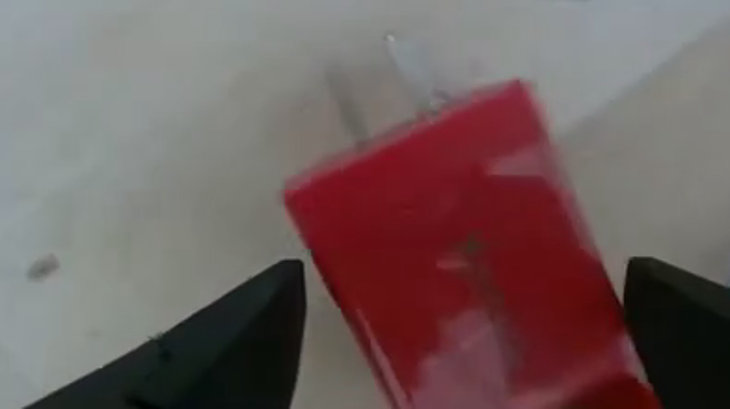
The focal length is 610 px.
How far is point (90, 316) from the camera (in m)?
0.119
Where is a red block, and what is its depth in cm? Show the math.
Location: (434, 214)
Edge pixels: (353, 331), (580, 218)
Apparent span = sqrt((580 - 353)^2 + (331 - 218)^2) = 254 px
True span: about 4.3 cm
Depth = focal length * true span / apparent span = 610 * 4.3 / 254 = 10.3 cm
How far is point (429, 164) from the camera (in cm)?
9.9
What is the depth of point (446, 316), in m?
0.102
